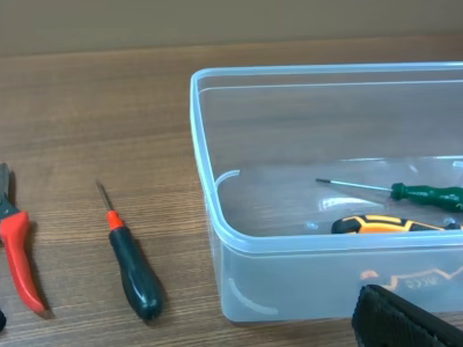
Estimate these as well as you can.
If I wanted my jaws lined up with the container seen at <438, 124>, how far would I slide sideways?
[A] 24 cm to the right [B] 24 cm to the left
A
Along the tool's pointing axis, how far past the tip is the container?
[A] 27 cm [B] 7 cm [C] 50 cm [D] 14 cm
A
how far r the fingers from the screwdriver seen at <141, 288>
[A] 16 cm [B] 7 cm
A
